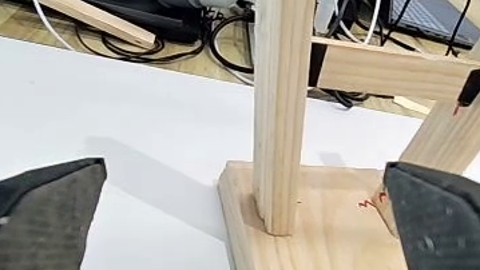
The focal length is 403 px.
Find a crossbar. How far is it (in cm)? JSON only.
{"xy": [391, 73], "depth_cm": 21.5}
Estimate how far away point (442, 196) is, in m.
0.075
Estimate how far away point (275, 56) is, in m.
0.170
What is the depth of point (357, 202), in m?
0.285
